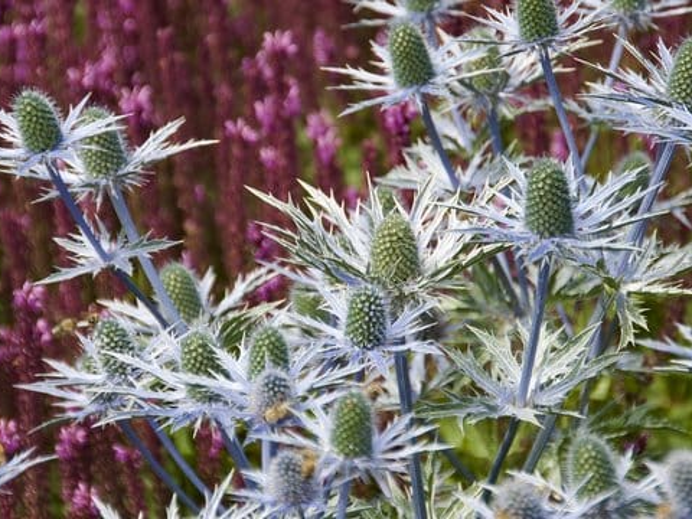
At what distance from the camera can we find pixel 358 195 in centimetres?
429

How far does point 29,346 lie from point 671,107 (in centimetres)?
171

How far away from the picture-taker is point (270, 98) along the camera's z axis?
4.19 m

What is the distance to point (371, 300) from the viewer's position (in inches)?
83.5

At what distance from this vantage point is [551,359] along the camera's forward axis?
2.51 m

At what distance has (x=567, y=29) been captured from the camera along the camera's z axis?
2751 mm

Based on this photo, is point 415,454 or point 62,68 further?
point 62,68

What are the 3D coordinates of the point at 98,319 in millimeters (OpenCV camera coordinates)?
(-536, 130, 2729)

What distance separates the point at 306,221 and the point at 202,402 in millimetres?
402

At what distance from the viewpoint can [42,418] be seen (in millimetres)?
3307

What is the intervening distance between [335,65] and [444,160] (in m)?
1.95

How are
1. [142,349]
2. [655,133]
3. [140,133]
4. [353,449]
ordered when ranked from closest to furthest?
[353,449] → [655,133] → [142,349] → [140,133]

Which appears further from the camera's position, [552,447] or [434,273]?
[552,447]

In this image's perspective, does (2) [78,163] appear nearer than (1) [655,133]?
No

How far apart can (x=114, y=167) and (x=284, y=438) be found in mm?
996

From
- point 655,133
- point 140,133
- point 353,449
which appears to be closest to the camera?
point 353,449

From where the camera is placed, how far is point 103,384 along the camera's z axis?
7.95 feet

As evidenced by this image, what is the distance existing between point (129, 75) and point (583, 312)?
1.84 meters

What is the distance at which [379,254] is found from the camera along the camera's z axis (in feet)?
7.52

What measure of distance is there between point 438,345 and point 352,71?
630 mm

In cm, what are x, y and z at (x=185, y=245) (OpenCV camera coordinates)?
(-54, -5, 421)

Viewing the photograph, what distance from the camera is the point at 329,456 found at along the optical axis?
1.90m

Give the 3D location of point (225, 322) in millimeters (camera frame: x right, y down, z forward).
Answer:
(-252, 131, 2641)
